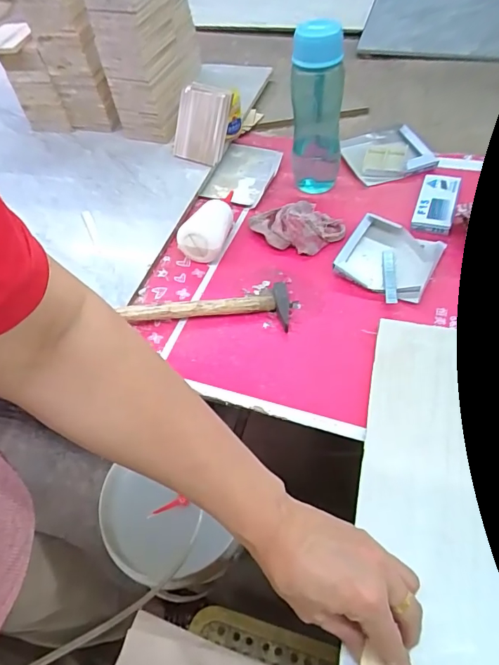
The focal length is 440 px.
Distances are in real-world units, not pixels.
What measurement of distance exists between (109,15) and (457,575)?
0.867 m

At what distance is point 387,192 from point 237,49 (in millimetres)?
783

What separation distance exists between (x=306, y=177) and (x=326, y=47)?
0.665 ft

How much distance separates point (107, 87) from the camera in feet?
2.717

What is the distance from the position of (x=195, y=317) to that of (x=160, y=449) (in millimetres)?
318

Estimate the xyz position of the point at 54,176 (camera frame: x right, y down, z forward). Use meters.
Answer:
(-0.364, -0.291, 0.830)

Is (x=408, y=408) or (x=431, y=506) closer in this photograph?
(x=431, y=506)

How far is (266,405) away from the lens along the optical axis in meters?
0.510

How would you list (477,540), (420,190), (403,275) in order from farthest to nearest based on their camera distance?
(420,190) → (403,275) → (477,540)

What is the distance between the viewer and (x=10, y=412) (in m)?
1.315

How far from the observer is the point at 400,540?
410mm

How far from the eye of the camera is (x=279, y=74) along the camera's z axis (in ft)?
3.333

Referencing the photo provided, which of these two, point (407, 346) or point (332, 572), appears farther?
point (407, 346)

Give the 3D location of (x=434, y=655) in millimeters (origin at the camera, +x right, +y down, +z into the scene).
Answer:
(148, 258, 355)

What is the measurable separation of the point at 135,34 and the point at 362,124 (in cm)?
44.2

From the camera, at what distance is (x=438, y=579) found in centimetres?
38.5

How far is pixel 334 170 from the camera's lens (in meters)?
0.755

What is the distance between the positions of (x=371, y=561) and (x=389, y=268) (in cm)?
40.7

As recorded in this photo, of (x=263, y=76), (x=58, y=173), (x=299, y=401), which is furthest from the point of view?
(x=263, y=76)

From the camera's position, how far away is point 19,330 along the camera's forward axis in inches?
9.57

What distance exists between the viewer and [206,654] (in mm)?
555

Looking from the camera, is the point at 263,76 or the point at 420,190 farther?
the point at 263,76

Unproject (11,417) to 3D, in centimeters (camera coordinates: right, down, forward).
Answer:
(-70.4, 25.1, 131.5)
